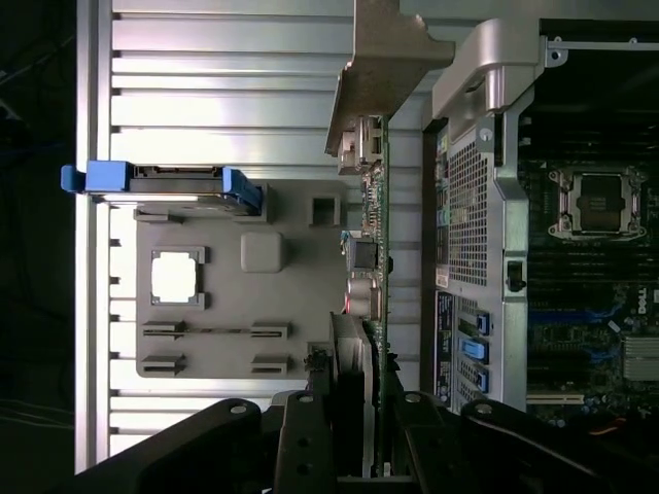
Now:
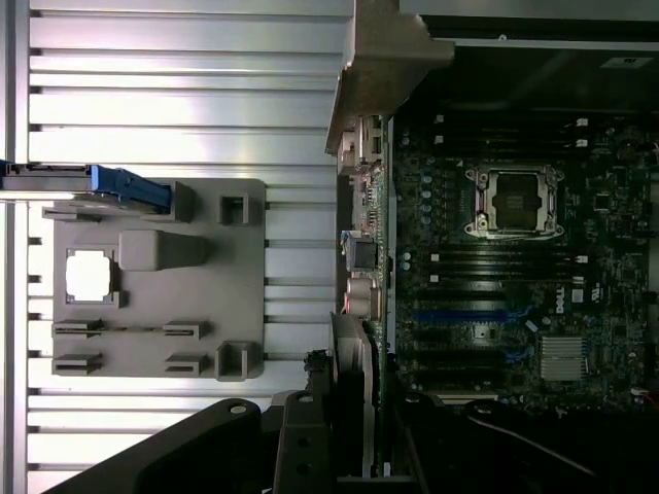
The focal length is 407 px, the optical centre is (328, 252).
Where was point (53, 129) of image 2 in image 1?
[132, 130]
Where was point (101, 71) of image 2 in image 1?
[182, 72]
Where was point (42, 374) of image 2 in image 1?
[124, 375]
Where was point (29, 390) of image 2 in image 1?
[110, 391]
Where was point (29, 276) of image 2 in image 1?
[110, 277]
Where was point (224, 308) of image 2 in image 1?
[308, 309]
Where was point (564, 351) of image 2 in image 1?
[647, 351]
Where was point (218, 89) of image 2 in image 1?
[300, 90]
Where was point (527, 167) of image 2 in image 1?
[611, 168]
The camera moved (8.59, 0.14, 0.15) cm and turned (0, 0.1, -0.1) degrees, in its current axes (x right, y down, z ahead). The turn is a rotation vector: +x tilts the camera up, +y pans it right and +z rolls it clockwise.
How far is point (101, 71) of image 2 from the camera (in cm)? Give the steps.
In image 1: (182, 72)
Lens distortion: small
Without the rotation = (182, 72) rotated by (0, -0.1, 0.1) degrees = (182, 72)
Shift in x = 182 - 101 = 81 px
Pixels from centre = 182 - 328 = -146 px
Depth = (focal length * move right - pixels from centre * move ahead) / shift = (407 * 8.59 - (-146) * 0.15) / 81 = (3496.13 - (-21.9)) / 81 = 3518.03 / 81 = 43.4 cm
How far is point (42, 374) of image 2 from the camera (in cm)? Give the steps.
In image 1: (124, 375)
Lens distortion: small
Without the rotation = (124, 375) rotated by (0, -0.1, 0.1) degrees = (123, 375)
Shift in x = 123 - 42 = 81 px
Pixels from centre = 123 - 328 = -205 px
Depth = (focal length * move right - pixels from centre * move ahead) / shift = (407 * 8.59 - (-205) * 0.15) / 81 = (3496.13 - (-30.75)) / 81 = 3526.88 / 81 = 43.5 cm
